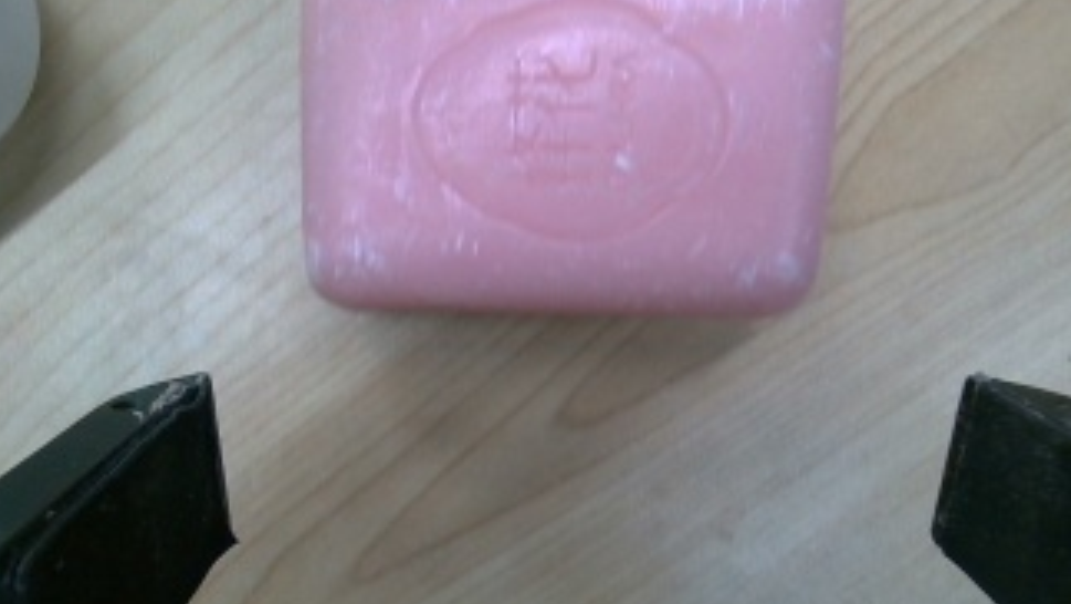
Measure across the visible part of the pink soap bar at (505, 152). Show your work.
Real size: about 7.2 cm
Endpoints: (306, 152), (830, 152)
Apparent size = 830 - 306 = 524 px
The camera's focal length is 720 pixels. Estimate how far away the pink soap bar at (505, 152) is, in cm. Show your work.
Distance from the camera = focal length * real size / apparent size = 720 * 7.2 / 524 = 9.9 cm
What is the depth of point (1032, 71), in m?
0.12
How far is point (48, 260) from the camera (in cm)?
13.2
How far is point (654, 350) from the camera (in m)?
0.13
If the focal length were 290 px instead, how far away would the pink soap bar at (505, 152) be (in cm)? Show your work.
Distance from the camera = focal length * real size / apparent size = 290 * 7.2 / 524 = 4.0 cm
